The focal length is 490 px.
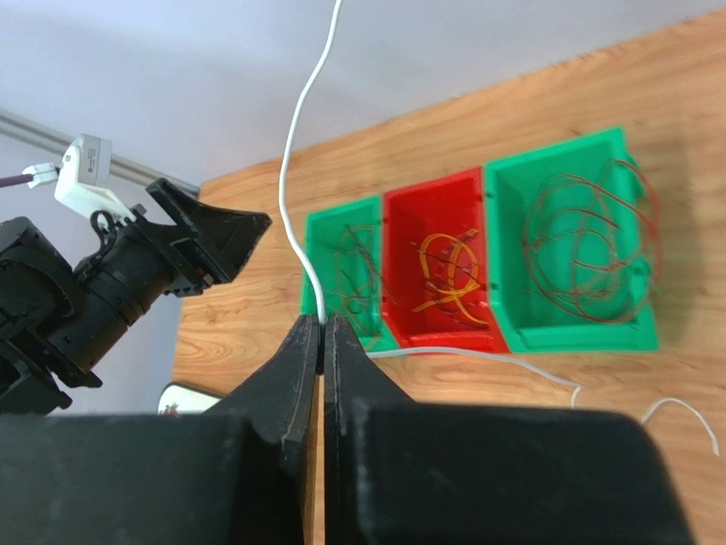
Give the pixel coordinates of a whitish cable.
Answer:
(290, 136)

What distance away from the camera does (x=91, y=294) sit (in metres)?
0.35

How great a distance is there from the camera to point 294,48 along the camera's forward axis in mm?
545

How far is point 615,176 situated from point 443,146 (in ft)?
0.81

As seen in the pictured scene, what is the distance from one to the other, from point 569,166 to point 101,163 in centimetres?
40.3

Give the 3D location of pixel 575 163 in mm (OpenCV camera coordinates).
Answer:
(189, -98, 452)

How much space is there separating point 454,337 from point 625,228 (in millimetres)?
184

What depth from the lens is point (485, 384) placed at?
0.52m

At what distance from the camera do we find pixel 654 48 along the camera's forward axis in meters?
0.49

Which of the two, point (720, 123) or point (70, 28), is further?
point (70, 28)

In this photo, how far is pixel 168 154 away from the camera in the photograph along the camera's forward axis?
843 millimetres

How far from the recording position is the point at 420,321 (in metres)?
0.57

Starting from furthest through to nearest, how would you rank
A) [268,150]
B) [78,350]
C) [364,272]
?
[268,150] > [364,272] > [78,350]

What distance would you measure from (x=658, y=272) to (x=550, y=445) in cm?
48.3

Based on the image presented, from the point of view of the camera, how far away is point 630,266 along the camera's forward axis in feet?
1.28

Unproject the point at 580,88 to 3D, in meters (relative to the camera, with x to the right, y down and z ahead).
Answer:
(0.227, -0.192, 0.529)

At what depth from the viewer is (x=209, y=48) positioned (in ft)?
1.81

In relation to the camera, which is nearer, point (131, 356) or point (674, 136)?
point (674, 136)
